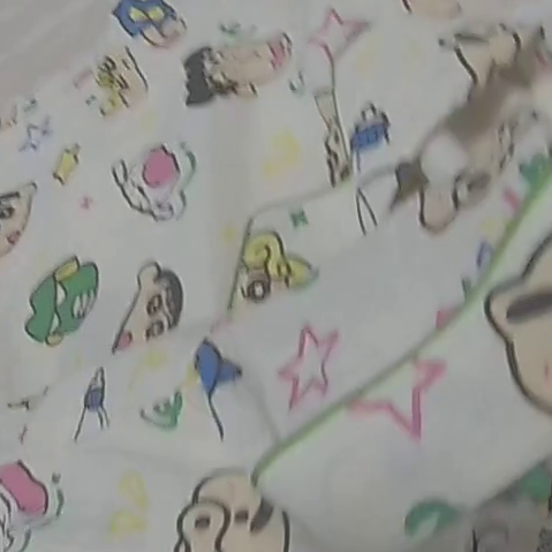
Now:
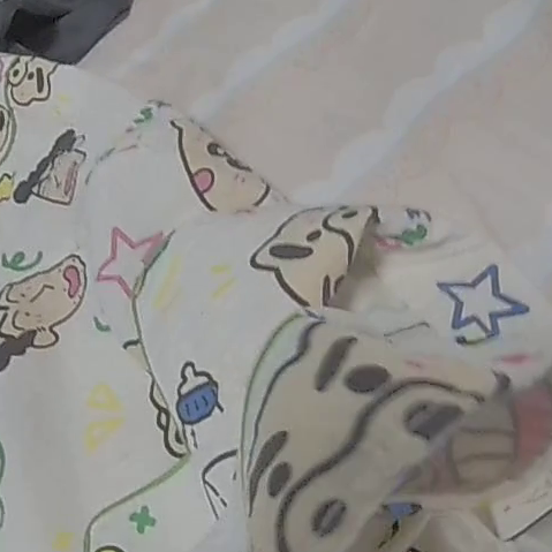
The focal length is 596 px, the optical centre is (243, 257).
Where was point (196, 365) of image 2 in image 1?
[376, 107]
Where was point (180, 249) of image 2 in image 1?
[379, 32]
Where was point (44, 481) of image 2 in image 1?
[223, 188]
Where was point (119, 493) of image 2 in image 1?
[284, 198]
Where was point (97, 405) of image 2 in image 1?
[278, 144]
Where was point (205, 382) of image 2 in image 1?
[380, 120]
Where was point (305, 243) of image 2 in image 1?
[484, 35]
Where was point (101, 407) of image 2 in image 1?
[282, 147]
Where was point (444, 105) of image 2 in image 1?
out of view
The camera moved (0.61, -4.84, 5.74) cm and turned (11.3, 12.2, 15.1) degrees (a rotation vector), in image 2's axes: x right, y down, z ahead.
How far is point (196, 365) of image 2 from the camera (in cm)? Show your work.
Same point in image 1: (376, 107)
Lens distortion: small
Corrected for the turn = (376, 107) rotated by (-11.3, -12.2, -15.1) degrees = (220, 217)
Disparity in y = 217 − 365 = -148 px
Pixels from centre = 217 − 257 = -40 px
Depth = (focal length × move down − pixels from centre × move ahead) ÷ disparity = (596 × (-4.84) − (-40) × 5.74) ÷ (-148) = (-2884.64 − (-229.6)) ÷ (-148) = -2655.04 ÷ (-148) = 17.9 cm
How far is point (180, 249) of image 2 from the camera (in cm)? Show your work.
Same point in image 1: (379, 32)
Lens distortion: too large to triangulate
Estimated depth ≈ 19.6 cm
